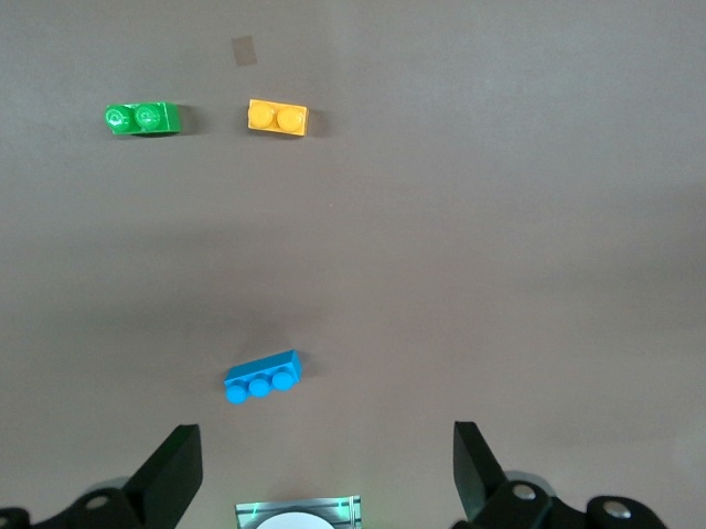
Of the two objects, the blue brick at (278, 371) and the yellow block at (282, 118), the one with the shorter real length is the yellow block.
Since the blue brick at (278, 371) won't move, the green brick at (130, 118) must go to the right in the image to meet it.
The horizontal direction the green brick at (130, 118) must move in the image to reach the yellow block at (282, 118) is right.
